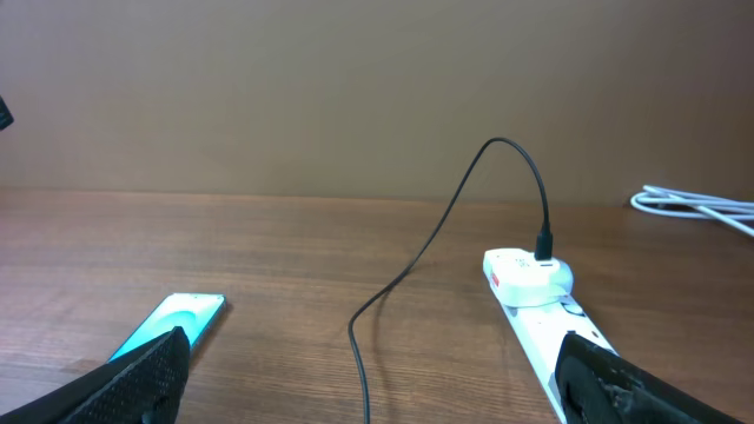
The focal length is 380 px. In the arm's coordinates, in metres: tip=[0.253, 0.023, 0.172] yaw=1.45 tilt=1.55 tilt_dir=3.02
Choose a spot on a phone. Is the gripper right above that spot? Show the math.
Phone: at (186, 310)
Where the gripper would land: below the image
Offset right in the image ~ -0.194 m
Offset up in the image ~ 0.233 m
Image right, in the arm's axes = (cos(yaw), sin(yaw)) = (cos(1.45), sin(1.45)) = (0.121, 0.993)
Image up, in the arm's axes = (-sin(yaw), cos(yaw)) = (-0.993, 0.121)
Move = offset right * image right + offset up * image up = -0.194 * (0.121, 0.993) + 0.233 * (-0.993, 0.121) = (-0.255, -0.164) m
New position = tip + move = (0.253, 0.023) + (-0.255, -0.164) = (-0.002, -0.141) m
Distance to move = sqrt((-0.255)**2 + (-0.164)**2) = 0.303 m
Lined up (within 0.02 m)? 0.303 >= 0.02, so no
